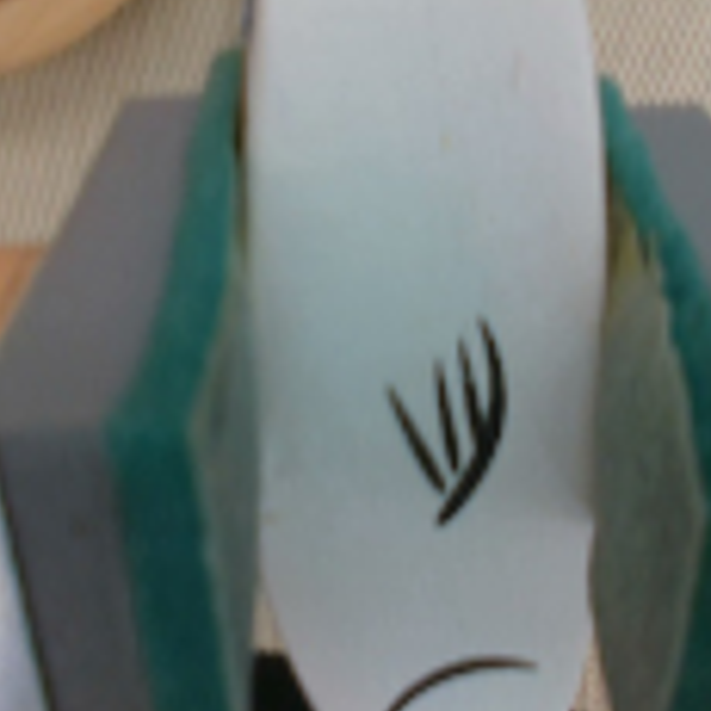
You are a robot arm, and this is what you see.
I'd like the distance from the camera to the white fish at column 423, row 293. Approximately 0.073 metres
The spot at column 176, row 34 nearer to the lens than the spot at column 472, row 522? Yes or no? No
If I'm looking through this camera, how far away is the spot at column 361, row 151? Approximately 0.071 metres
